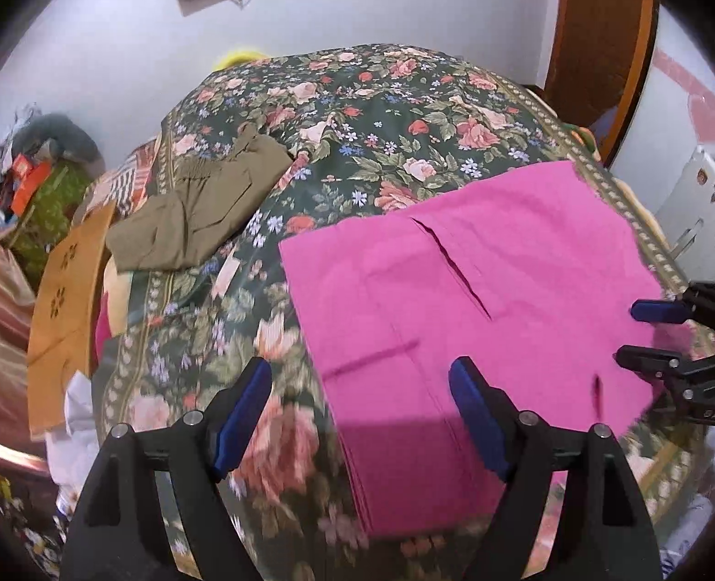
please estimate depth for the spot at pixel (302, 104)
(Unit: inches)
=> 17.2in
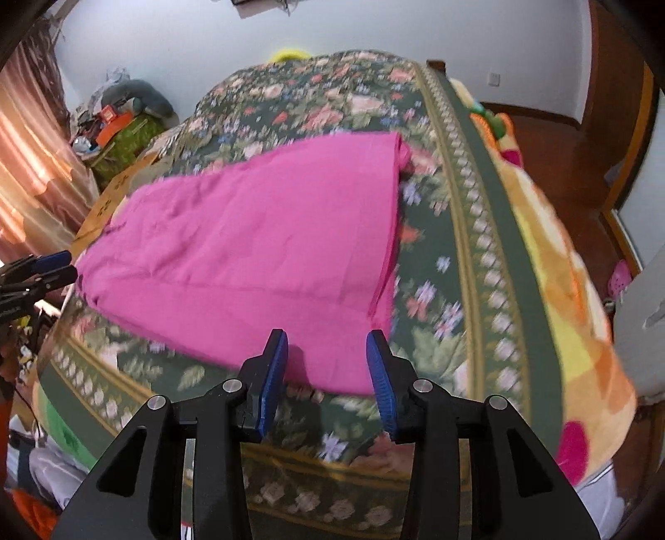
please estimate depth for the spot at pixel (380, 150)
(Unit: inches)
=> 9.2in
